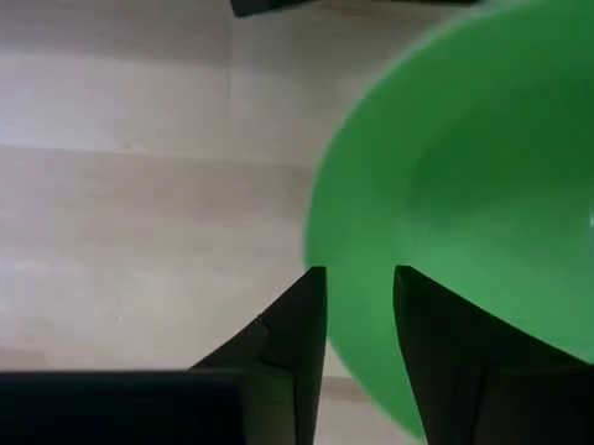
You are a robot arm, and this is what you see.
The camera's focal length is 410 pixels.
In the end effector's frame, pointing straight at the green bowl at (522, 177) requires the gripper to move up.
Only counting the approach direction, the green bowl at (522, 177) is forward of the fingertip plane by 0.03 m.
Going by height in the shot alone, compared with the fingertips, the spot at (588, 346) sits lower.
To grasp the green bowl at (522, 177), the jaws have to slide right.
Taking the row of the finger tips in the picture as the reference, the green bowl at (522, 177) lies above it.
